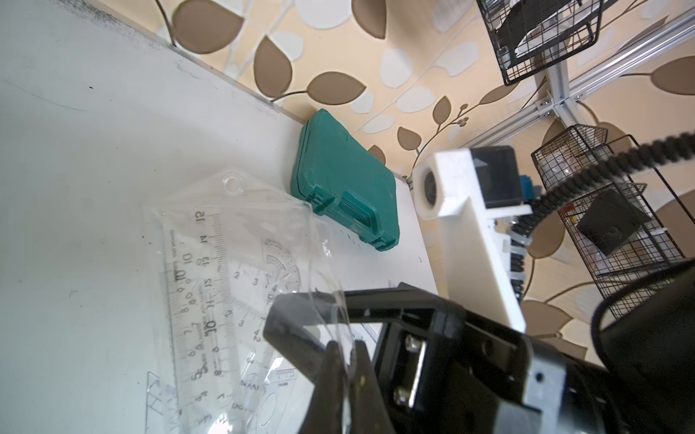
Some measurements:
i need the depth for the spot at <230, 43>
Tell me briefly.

It's about 38 cm away.

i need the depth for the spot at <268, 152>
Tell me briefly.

It's about 40 cm away.

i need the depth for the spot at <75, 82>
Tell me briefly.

It's about 25 cm away.

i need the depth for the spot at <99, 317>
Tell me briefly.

It's about 20 cm away.

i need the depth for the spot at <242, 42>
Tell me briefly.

It's about 38 cm away.

